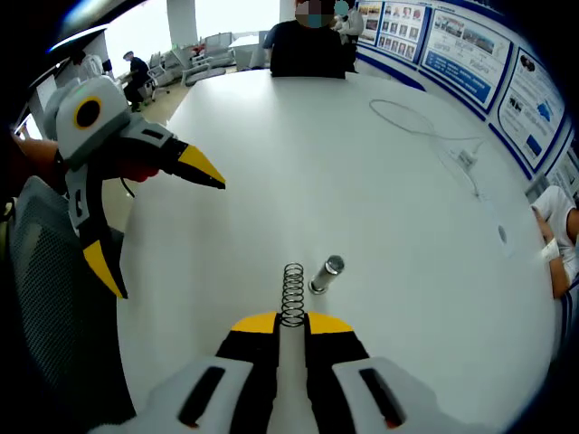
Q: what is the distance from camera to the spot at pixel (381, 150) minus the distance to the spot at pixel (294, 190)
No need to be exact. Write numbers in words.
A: fifty-one millimetres
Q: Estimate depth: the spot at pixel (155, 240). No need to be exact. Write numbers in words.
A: one hundred sixty-seven millimetres
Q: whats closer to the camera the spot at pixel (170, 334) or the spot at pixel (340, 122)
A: the spot at pixel (170, 334)
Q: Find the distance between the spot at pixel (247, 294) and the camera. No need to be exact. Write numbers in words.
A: one hundred forty-nine millimetres
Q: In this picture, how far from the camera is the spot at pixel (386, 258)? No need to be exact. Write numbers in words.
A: one hundred seventy millimetres
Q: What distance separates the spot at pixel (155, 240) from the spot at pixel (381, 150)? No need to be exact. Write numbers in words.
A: three hundred twenty-six millimetres
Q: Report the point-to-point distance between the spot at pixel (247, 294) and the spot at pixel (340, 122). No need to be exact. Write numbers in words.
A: two hundred ninety-eight millimetres
